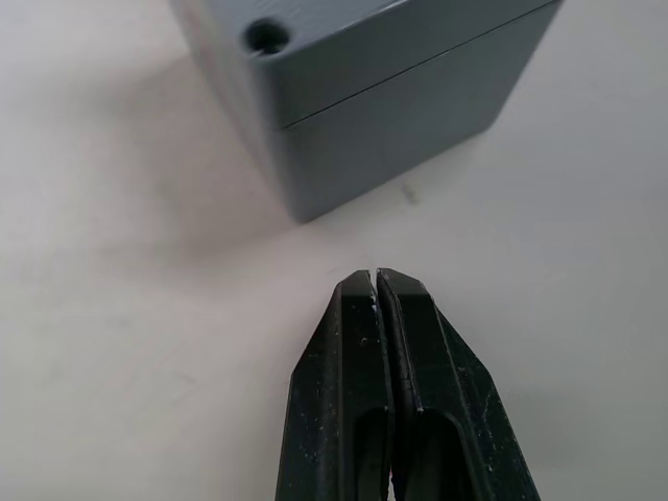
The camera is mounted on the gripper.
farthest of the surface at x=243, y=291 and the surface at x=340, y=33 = The surface at x=243, y=291
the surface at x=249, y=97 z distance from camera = 74 millimeters
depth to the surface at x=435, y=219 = 110 millimeters
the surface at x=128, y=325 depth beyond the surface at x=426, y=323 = 30 millimeters
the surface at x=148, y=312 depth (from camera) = 101 millimeters
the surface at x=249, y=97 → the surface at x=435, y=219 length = 59 millimeters
